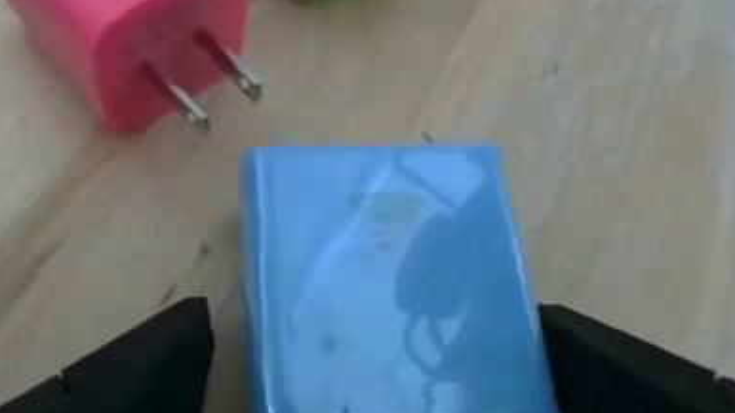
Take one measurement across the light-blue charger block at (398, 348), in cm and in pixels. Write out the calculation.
Physical size ≈ 4.3 cm
Edges: (250, 354), (543, 344)
Size in pixels = sqrt((543 - 250)^2 + (354 - 344)^2) = 293 px
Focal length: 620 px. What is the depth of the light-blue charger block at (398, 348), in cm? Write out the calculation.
Depth = focal length * physical size / size in pixels = 620 * 4.3 / 293 = 9.1 cm
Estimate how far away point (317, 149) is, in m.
0.097
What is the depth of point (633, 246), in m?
0.123
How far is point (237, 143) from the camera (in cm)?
12.0
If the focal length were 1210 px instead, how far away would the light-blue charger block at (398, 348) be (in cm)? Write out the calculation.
Depth = focal length * physical size / size in pixels = 1210 * 4.3 / 293 = 17.8 cm
